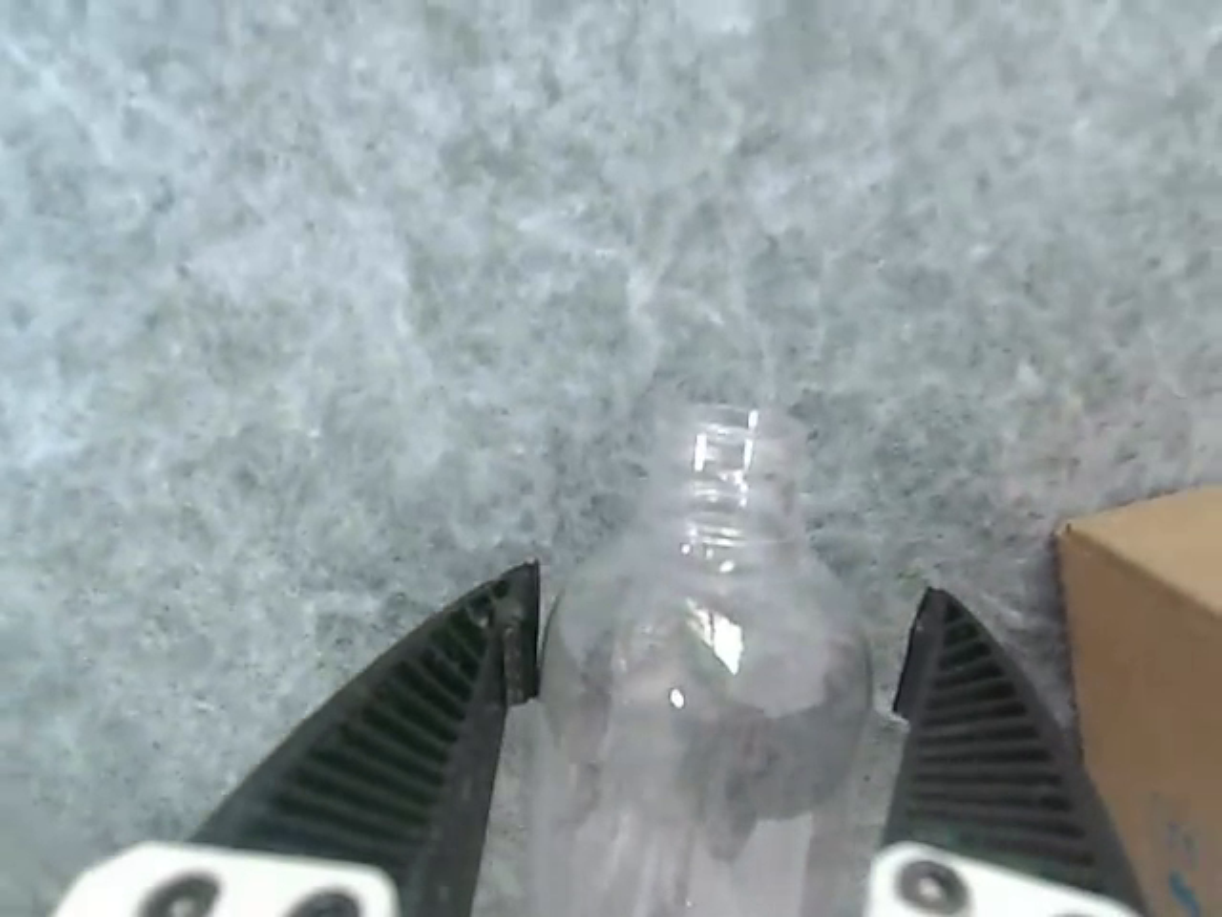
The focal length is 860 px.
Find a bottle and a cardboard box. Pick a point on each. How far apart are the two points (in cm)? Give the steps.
Bottle: pixel (707, 663), depth: about 12.1 cm
Cardboard box: pixel (1138, 564), depth: about 11.3 cm
Offset across the image: about 5.7 cm
Depth offset = 12.1 - 11.3 = 0.8 cm
Total distance = sqrt(offset across the image^2 + depth offset^2) = sqrt(5.7^2 + 0.8^2) = 5.8 cm
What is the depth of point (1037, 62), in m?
0.123
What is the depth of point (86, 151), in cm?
11.7
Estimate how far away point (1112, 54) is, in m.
0.123
